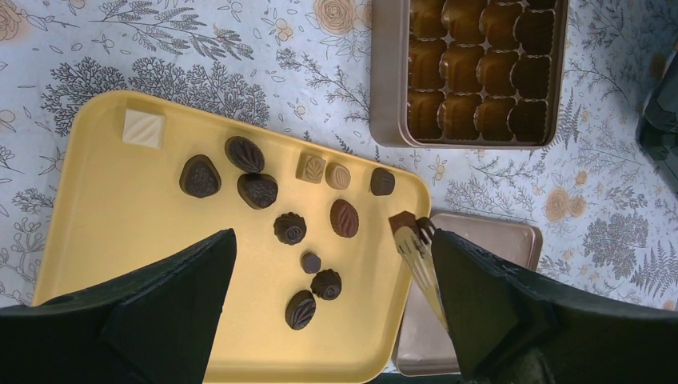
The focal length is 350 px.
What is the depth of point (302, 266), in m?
0.314
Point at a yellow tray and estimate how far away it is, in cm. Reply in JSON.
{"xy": [128, 219], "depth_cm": 26.1}
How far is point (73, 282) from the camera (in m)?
0.252
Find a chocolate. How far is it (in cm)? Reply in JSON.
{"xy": [257, 186], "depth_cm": 28.1}
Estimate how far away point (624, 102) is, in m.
0.471
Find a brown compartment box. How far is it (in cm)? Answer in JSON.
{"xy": [488, 60], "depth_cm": 31.9}
